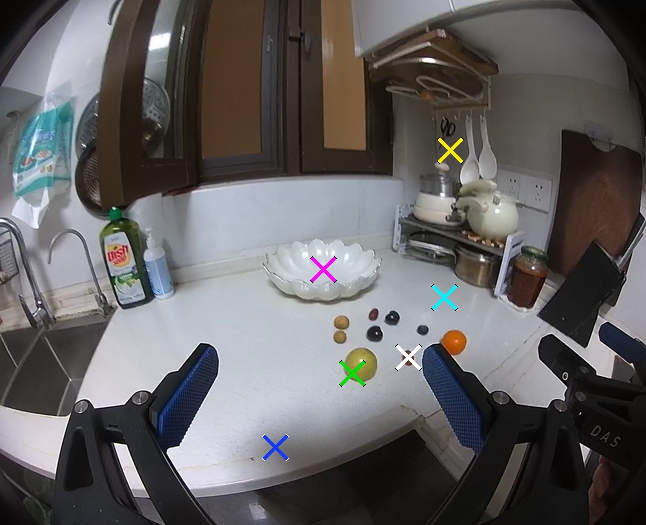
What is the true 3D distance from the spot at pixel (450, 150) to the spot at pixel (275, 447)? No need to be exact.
Close to 86 cm.

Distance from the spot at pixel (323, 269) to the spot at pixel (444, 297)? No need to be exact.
About 33 cm apart.

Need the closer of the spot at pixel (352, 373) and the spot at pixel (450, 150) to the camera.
The spot at pixel (352, 373), by the look of it.

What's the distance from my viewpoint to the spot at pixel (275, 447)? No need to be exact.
It's 24 cm away.

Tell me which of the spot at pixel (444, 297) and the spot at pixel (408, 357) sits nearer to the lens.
Should be the spot at pixel (408, 357).

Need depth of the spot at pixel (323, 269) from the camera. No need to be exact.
68 cm or so.

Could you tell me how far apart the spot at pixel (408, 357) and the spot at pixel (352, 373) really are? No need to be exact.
Roughly 10 cm in a straight line.

